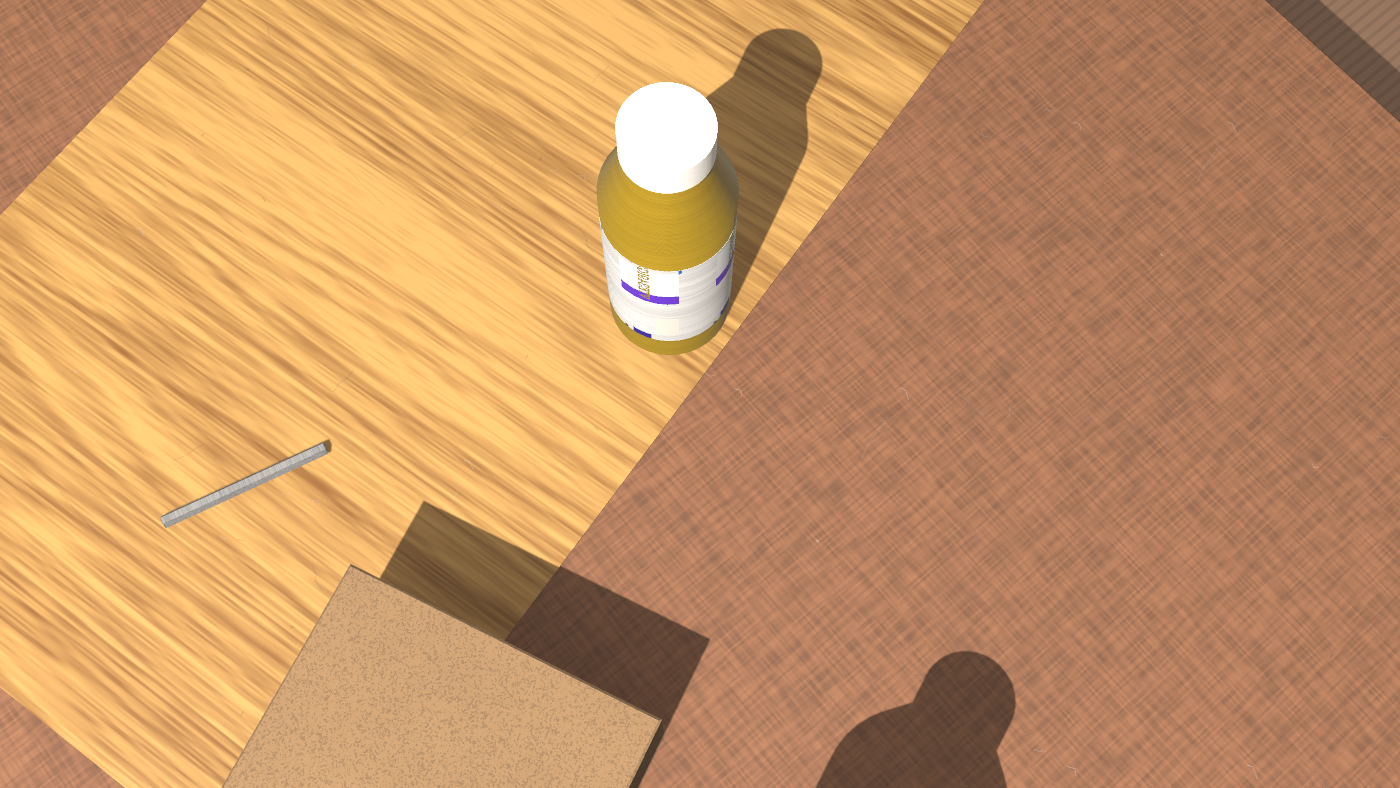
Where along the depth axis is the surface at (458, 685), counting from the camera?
17 inches

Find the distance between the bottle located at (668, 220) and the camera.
17 inches

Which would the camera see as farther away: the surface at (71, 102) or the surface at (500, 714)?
The surface at (71, 102)

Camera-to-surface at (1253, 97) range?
22 inches

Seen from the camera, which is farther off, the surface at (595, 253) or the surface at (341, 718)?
The surface at (595, 253)

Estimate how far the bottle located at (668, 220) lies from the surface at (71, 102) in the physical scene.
11 inches

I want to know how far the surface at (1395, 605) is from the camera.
20 inches

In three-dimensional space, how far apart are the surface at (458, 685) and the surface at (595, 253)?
7 inches

